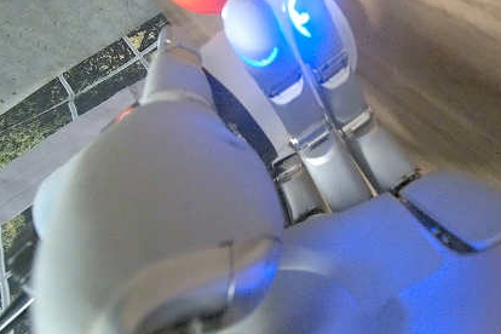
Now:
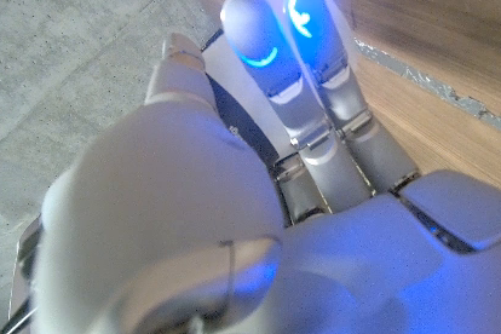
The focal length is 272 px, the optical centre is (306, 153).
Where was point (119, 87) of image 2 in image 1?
[13, 50]
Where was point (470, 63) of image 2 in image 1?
[397, 123]
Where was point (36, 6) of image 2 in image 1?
out of view
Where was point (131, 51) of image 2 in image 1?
[38, 10]
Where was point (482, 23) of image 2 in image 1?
[412, 85]
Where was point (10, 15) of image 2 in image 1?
out of view
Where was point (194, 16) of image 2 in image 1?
out of view
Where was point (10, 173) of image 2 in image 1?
out of view
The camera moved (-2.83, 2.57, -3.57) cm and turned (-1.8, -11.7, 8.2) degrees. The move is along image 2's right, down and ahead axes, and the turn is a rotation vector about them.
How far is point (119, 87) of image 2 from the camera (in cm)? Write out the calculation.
Same point in image 1: (13, 50)
Lens distortion: small, but non-square pixels can throw off triangulation
Depth by eye ≈ 92.1 cm
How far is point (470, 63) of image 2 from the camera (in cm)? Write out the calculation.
Same point in image 1: (397, 123)
Lens distortion: small, but non-square pixels can throw off triangulation
Depth by eye ≈ 19.8 cm
